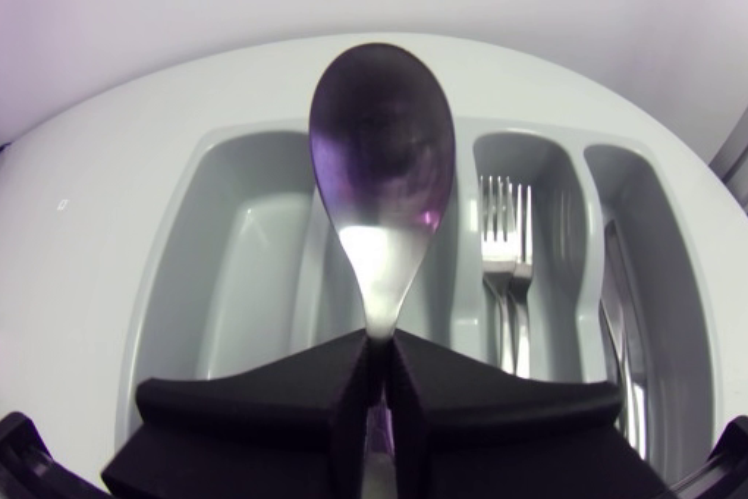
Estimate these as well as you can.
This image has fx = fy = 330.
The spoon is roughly 3.3 centimetres across.
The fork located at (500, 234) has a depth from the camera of 18.0 centimetres.
